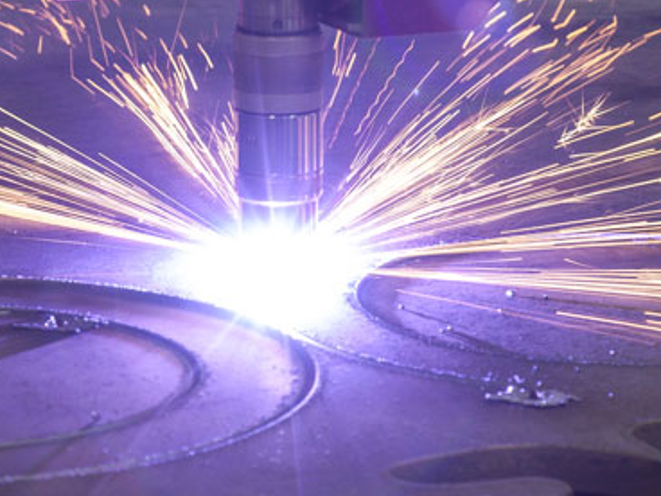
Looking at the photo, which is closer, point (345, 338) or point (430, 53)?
point (345, 338)

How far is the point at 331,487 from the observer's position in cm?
273

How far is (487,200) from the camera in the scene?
4299 mm

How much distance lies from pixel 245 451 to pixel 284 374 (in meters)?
0.36

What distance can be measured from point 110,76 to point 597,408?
2.70 m

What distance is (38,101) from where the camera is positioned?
512cm

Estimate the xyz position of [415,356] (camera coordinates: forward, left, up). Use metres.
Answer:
(3.29, -0.14, -0.18)

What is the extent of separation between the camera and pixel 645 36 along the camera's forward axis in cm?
601

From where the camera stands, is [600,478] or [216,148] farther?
[216,148]

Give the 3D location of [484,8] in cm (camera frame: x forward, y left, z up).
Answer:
(310, -24, 37)

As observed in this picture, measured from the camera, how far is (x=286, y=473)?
2779 millimetres

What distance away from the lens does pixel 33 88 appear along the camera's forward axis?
526cm

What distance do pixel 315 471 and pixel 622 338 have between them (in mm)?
821

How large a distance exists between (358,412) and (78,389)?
1.46 feet

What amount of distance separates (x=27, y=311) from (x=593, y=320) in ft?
3.24

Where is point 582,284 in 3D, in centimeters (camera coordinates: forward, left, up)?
(371, -47, -7)

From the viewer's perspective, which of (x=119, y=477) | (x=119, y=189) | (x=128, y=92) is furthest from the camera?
(x=128, y=92)

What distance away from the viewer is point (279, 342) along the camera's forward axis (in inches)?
132

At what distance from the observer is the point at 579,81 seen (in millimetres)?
5425

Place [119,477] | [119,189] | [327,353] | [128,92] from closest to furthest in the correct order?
1. [119,477]
2. [327,353]
3. [119,189]
4. [128,92]

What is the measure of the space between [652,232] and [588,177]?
1.52 feet

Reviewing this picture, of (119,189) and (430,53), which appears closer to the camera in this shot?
(119,189)

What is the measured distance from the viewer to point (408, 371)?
322 centimetres
